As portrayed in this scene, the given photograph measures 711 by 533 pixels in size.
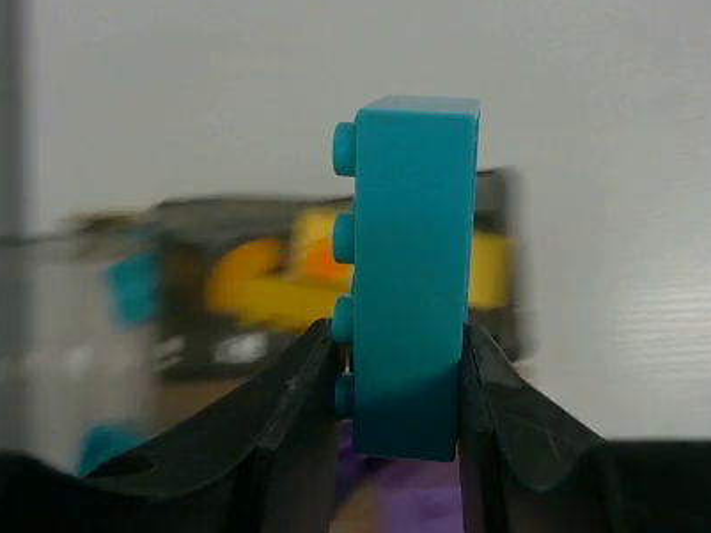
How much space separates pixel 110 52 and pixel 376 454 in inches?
13.50

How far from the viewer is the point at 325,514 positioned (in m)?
0.118

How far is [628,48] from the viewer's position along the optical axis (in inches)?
13.29

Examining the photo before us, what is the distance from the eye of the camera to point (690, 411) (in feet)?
1.031

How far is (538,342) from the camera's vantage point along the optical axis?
0.333 m

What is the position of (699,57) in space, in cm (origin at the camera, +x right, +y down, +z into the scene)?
(17.2, -10.5, 32.9)

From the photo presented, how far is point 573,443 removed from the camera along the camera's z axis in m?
0.079

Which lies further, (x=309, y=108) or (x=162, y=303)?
(x=309, y=108)

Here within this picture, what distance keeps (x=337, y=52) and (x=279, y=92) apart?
0.125ft

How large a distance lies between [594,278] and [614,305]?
0.016 m

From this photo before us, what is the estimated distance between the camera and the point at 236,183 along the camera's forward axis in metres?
0.375

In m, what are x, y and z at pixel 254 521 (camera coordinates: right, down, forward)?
(-0.010, 0.026, 0.073)

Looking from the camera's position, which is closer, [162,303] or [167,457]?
[167,457]

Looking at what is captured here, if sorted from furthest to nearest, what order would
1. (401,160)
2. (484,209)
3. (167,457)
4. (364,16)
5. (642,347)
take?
1. (364,16)
2. (642,347)
3. (484,209)
4. (401,160)
5. (167,457)

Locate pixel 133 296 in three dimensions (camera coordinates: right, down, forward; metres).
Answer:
(-0.110, 0.015, 0.358)

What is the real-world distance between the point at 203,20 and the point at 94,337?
7.16 inches

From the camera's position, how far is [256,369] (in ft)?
1.079

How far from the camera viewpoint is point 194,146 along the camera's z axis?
38.3cm

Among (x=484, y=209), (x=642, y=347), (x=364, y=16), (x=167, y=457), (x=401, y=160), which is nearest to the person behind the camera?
(x=167, y=457)

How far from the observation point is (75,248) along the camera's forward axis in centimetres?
38.3

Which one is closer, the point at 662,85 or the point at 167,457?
the point at 167,457

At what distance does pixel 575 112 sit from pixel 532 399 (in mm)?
277

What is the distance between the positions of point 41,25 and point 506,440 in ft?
1.363
